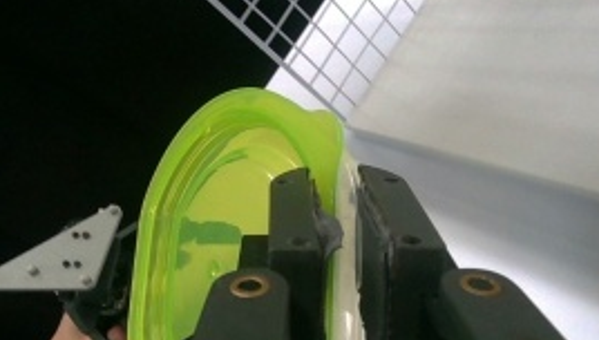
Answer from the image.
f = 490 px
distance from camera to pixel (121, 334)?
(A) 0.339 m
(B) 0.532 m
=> A
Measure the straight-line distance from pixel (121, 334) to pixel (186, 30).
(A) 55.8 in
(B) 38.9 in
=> B
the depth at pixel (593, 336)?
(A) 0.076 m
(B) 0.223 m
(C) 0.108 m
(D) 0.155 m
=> B
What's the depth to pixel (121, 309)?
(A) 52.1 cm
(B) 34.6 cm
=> B
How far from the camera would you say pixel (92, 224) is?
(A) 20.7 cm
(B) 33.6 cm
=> B
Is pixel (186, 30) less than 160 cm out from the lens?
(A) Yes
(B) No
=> A
